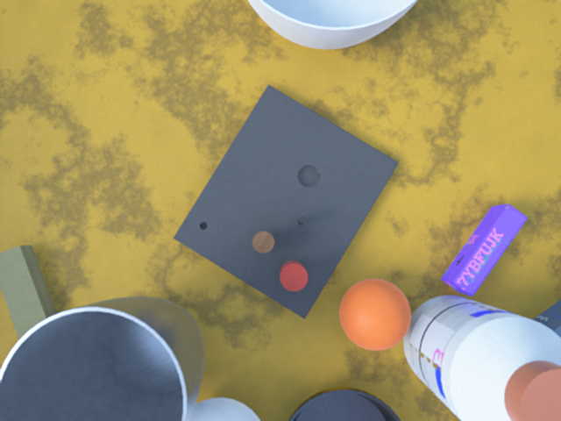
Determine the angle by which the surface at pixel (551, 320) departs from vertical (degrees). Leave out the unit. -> 0
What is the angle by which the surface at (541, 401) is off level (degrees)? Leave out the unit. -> 0
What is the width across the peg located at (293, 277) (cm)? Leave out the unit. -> 1.5
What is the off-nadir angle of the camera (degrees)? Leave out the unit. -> 3
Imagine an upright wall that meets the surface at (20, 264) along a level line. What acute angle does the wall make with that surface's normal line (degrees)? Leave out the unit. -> 1
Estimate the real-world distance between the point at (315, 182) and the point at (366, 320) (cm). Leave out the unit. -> 8.7
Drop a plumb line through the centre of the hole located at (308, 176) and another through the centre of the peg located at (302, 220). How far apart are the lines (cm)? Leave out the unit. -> 2.7
